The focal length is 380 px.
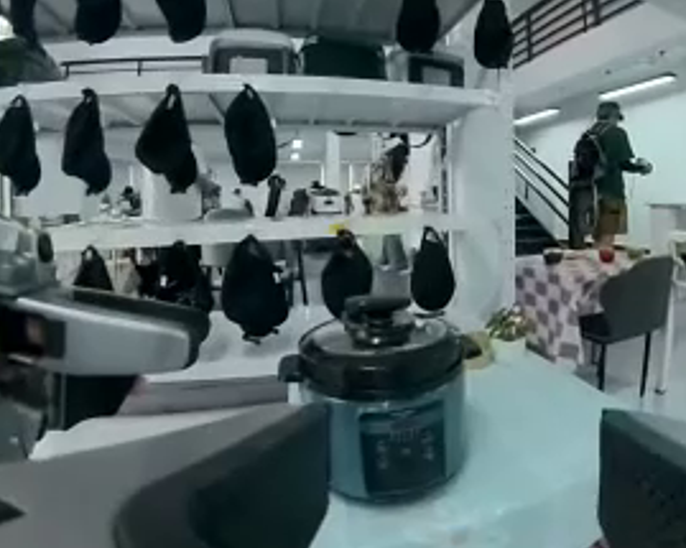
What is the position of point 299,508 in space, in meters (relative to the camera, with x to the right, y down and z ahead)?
(-0.012, 0.055, 0.087)

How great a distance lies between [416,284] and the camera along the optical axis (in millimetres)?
1193

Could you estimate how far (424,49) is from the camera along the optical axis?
110.9cm

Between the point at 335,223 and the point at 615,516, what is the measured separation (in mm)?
1106

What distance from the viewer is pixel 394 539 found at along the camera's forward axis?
462mm

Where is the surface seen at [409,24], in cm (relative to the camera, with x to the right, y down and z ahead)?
(17.1, -78.7, 105.8)

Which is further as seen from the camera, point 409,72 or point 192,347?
point 409,72

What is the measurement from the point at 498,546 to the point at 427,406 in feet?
0.818

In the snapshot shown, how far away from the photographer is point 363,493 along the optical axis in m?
0.498

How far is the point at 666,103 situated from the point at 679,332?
300.7 centimetres

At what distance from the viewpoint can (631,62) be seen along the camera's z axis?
322.0cm

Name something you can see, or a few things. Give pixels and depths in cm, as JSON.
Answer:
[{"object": "cooker", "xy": [394, 406], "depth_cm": 47.1}]

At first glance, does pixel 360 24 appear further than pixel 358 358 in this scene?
Yes

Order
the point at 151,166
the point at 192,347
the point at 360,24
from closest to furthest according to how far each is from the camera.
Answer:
the point at 192,347 < the point at 151,166 < the point at 360,24

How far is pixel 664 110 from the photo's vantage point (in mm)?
3284

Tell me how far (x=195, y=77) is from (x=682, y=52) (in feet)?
15.765

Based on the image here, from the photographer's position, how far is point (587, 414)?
638 millimetres

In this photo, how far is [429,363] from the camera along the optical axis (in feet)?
1.633
